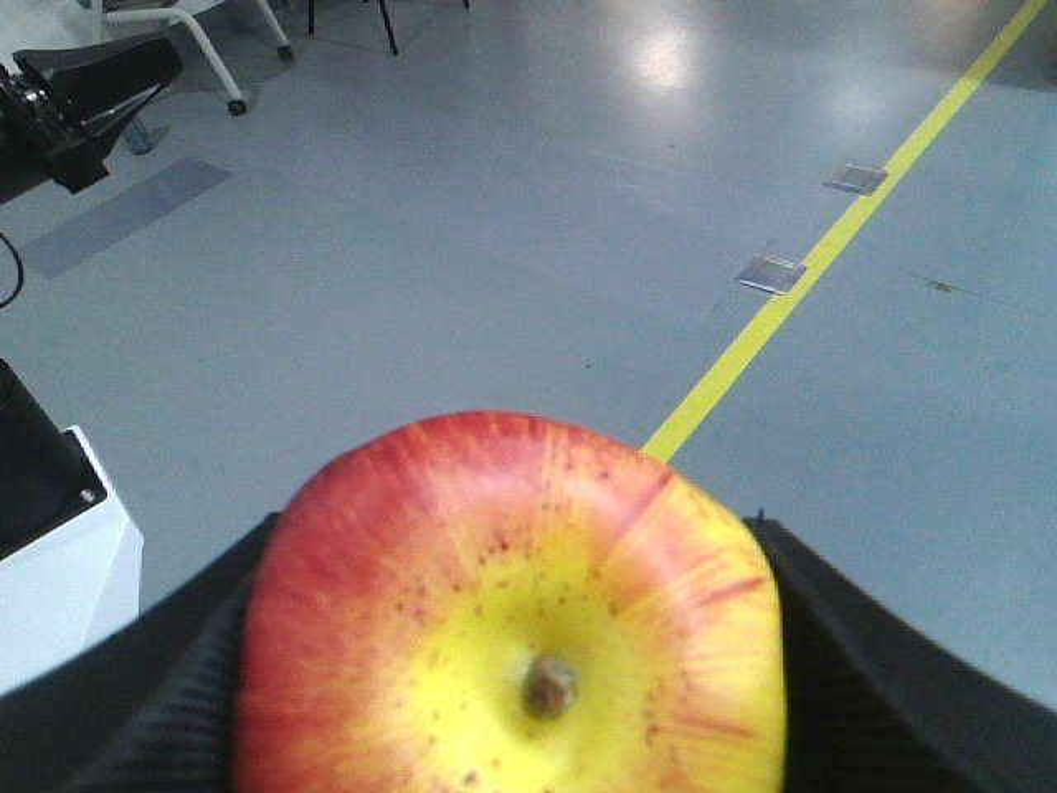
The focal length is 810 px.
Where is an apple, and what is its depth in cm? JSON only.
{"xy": [501, 602], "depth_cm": 9.2}
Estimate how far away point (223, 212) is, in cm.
238.4
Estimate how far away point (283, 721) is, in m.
0.084
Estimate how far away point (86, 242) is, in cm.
235.6
